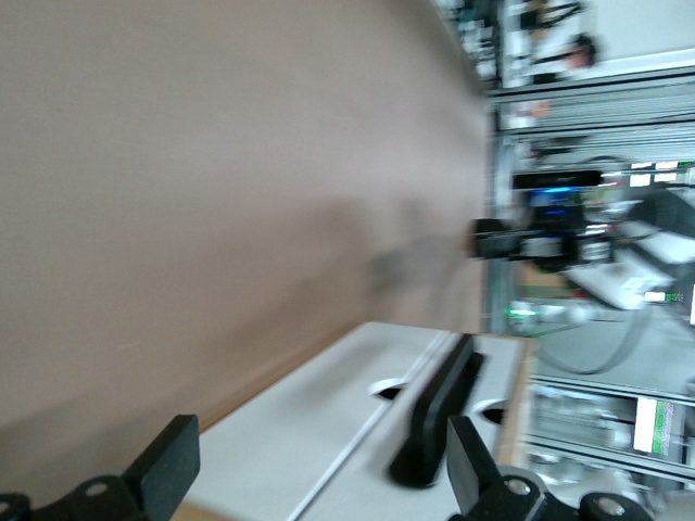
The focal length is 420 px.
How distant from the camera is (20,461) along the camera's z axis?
19.6 cm

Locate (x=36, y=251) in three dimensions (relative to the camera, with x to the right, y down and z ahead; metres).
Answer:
(-0.149, -0.007, 0.197)

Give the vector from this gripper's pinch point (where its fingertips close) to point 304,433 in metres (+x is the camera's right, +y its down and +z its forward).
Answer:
(-0.022, 0.055, 0.128)

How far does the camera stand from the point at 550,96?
1303mm

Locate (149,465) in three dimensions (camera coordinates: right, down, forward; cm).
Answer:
(-5.6, 5.5, 11.5)

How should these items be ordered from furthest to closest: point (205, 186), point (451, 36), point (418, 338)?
point (451, 36), point (418, 338), point (205, 186)

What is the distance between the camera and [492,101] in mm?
1377

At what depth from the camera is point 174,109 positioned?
266mm

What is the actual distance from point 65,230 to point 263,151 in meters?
0.175

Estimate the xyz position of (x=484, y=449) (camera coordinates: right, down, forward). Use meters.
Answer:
(0.039, 0.054, 0.123)

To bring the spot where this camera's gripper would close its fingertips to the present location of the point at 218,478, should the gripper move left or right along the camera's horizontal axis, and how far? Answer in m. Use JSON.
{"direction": "left", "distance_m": 0.068}

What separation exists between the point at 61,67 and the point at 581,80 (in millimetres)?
1422

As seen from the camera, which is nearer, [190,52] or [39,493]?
[39,493]

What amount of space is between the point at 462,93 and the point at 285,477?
3.363 ft

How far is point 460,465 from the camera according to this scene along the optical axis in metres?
0.130

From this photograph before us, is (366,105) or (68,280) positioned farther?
(366,105)

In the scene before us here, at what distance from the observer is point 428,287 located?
0.843 m

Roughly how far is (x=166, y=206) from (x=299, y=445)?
0.177 meters

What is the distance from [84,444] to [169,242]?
122 mm

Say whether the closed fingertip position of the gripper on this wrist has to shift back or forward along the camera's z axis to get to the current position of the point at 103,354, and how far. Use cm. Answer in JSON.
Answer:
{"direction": "forward", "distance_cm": 6.6}

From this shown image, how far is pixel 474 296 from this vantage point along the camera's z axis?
1.354 m

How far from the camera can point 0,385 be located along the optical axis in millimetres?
187

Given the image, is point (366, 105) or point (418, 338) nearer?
point (418, 338)

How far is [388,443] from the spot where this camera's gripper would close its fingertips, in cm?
13.0

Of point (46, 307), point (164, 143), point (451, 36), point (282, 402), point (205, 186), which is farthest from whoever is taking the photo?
point (451, 36)

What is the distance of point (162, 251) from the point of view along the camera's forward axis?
0.263 meters

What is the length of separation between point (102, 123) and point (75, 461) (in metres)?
0.179
